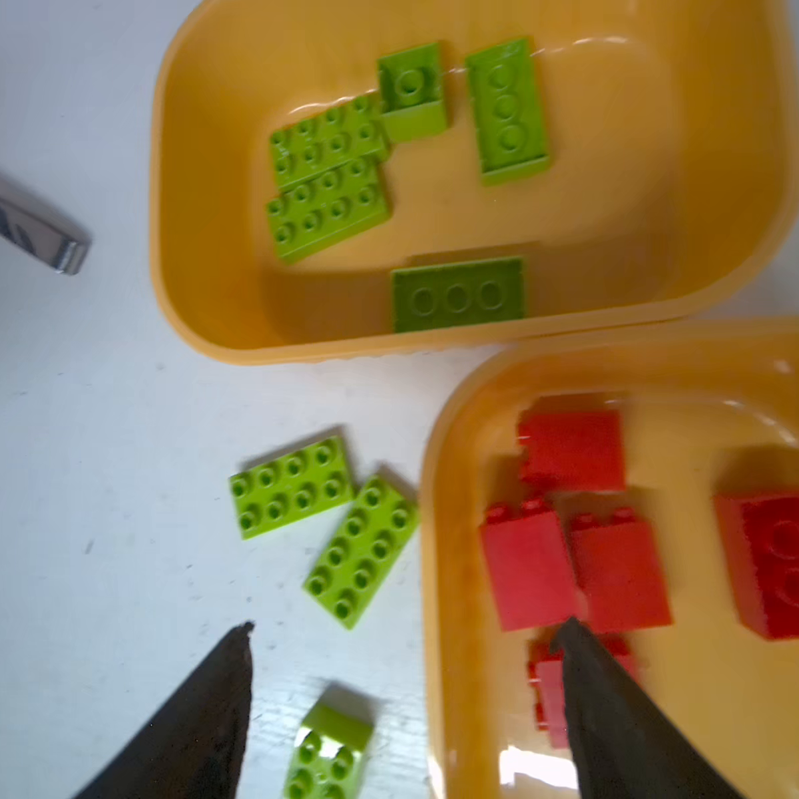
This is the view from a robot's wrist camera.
Question: Which way, left or right, should the red legos at (x=526, y=567) be dragged across the image to reach the green legos at (x=326, y=208)? Answer in JSON.
Answer: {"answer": "left"}

Question: To get the red legos at (x=526, y=567) to the green legos at (x=326, y=208), which way does it have to go in the frame: down or up? Answer in JSON.
Answer: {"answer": "up"}

